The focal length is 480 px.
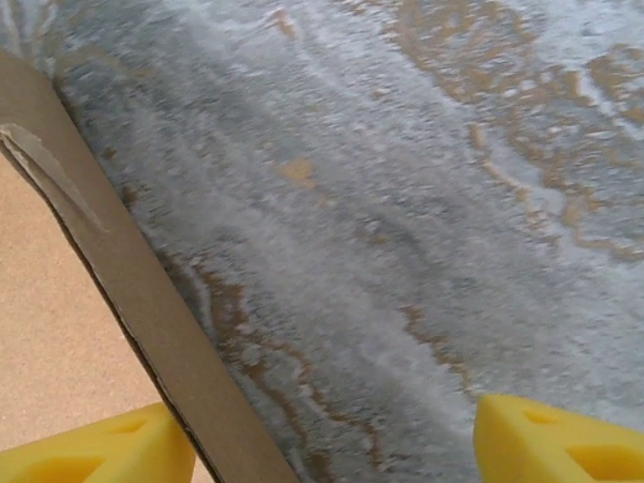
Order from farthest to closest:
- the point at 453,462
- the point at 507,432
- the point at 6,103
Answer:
the point at 453,462 → the point at 6,103 → the point at 507,432

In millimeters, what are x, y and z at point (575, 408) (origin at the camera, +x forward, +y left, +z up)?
(115, -61, -40)

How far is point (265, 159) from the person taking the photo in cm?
12.7

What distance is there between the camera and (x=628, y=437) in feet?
0.233

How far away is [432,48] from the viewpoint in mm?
120

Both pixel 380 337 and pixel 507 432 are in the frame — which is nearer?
pixel 507 432

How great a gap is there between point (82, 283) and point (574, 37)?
0.143m

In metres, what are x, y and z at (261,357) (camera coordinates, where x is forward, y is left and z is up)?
(0.128, 0.016, -0.031)

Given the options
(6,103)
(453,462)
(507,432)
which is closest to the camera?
(507,432)

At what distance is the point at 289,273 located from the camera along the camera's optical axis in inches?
4.97

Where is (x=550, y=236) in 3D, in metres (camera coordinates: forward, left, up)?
(0.115, -0.055, 0.001)

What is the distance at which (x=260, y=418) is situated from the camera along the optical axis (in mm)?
128

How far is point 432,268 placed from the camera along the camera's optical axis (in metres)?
0.120

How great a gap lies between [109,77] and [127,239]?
0.050m

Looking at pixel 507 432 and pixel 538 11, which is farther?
pixel 538 11

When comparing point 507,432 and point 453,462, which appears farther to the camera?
point 453,462

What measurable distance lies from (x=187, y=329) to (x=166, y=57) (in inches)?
2.91

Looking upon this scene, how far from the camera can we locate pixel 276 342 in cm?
12.7

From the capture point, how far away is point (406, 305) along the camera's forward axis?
121 millimetres

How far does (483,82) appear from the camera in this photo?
4.64 inches

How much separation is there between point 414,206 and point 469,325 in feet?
0.106

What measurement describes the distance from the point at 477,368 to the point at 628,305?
0.038m
